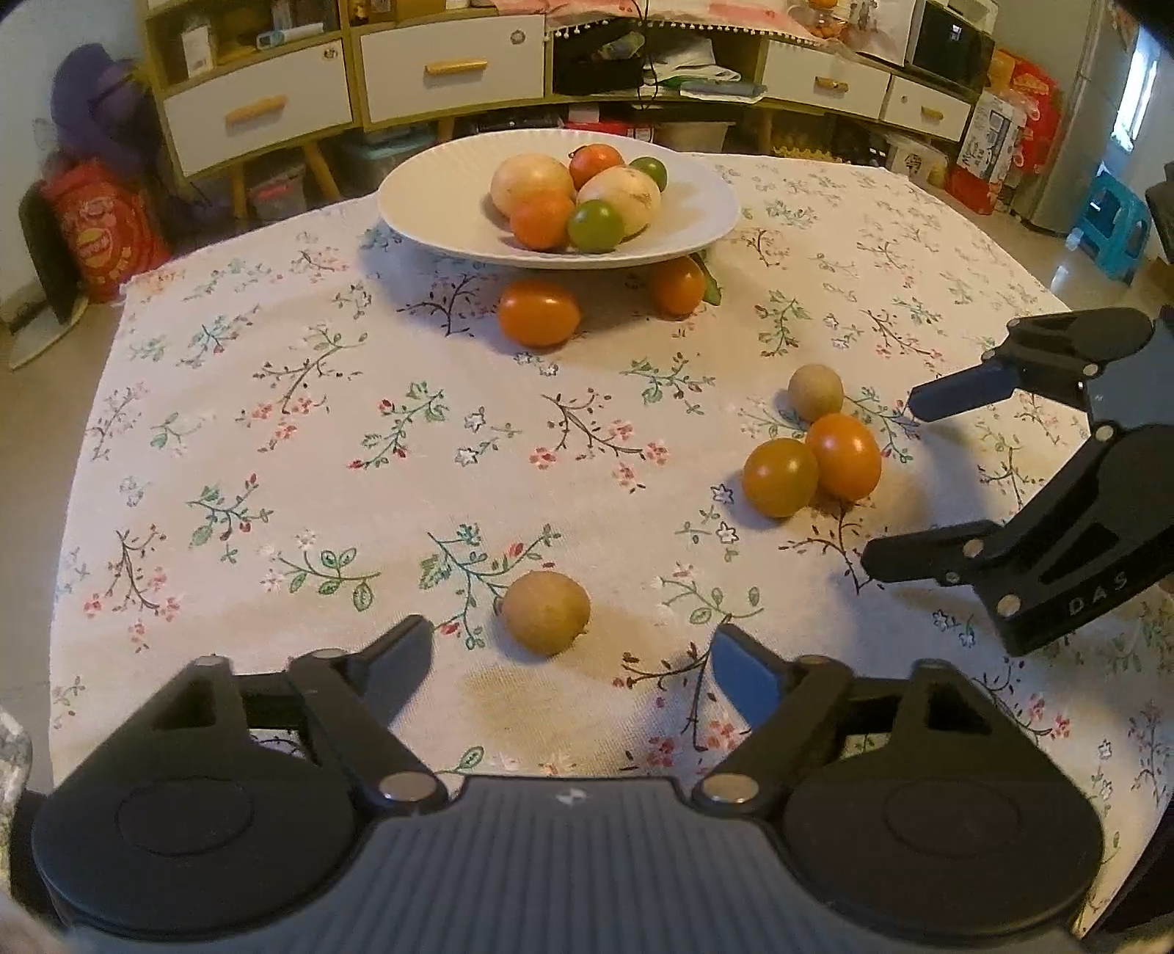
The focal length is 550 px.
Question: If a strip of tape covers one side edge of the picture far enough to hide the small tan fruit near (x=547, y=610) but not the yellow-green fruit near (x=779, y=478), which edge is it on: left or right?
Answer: left

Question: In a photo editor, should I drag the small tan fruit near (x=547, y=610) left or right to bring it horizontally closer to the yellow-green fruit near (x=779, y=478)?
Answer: right

